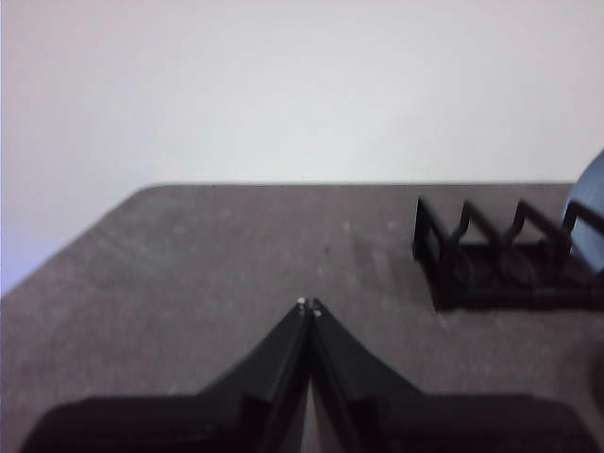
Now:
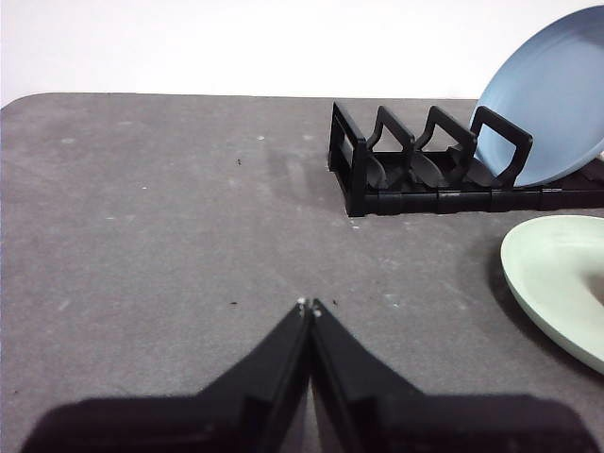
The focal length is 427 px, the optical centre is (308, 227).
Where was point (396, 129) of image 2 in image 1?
[483, 224]
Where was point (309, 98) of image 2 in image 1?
[392, 185]
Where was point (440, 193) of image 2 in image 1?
[534, 291]
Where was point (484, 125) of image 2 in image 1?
[579, 219]
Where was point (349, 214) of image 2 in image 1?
[436, 308]
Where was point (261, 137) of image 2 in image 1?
[347, 225]
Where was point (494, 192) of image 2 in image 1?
[593, 290]
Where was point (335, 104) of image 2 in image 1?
[420, 199]
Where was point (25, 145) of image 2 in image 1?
[144, 233]
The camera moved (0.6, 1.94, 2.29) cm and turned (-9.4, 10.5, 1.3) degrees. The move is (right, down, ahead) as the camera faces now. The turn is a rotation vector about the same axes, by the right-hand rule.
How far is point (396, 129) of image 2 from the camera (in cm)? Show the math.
Same point in image 1: (483, 224)
Lens distortion: small
Corrected for the turn = (483, 224) rotated by (9.4, -10.5, -1.3) degrees = (398, 152)
Parallax in y = 152 − 129 = 23 px
Pixels from centre = 152 − 227 = -75 px
Depth = (focal length × move down − pixels from centre × move ahead) ÷ parallax = (427 × 1.94 − (-75) × 2.29) ÷ 23 = (828.38 − (-171.75)) ÷ 23 = 1000.13 ÷ 23 = 43.5 cm
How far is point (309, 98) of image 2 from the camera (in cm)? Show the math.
Same point in image 1: (392, 185)
Lens distortion: small
Corrected for the turn = (392, 185) rotated by (9.4, -10.5, -1.3) degrees = (312, 113)
Parallax in y = 113 − 98 = 15 px
Pixels from centre = 113 − 227 = -114 px
Depth = (focal length × move down − pixels from centre × move ahead) ÷ parallax = (427 × 1.94 − (-114) × 2.29) ÷ 15 = (828.38 − (-261.06)) ÷ 15 = 1089.44 ÷ 15 = 72.6 cm
